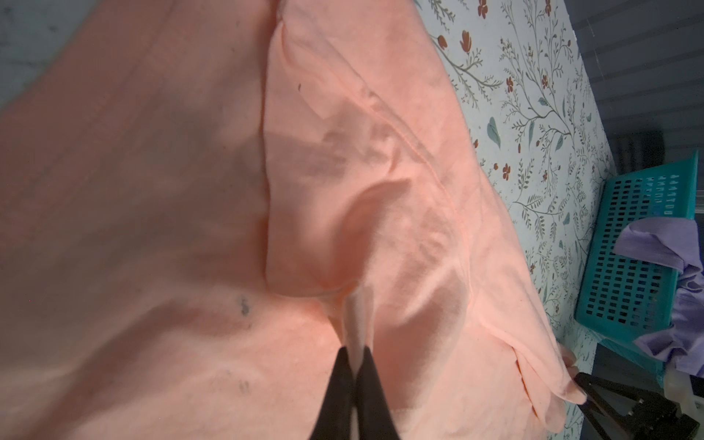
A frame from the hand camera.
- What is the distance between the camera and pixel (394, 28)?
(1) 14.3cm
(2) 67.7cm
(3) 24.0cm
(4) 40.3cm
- (1)
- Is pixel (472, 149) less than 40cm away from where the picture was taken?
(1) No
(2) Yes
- (2)
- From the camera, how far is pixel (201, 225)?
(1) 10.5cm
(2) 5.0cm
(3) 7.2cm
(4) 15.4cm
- (1)
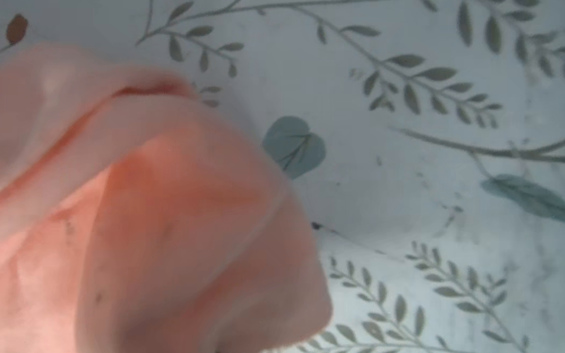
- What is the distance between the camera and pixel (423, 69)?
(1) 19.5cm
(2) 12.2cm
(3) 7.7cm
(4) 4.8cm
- (2)
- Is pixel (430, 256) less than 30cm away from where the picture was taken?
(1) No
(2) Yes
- (2)
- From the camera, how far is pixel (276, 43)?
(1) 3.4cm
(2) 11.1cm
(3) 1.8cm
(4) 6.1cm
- (2)
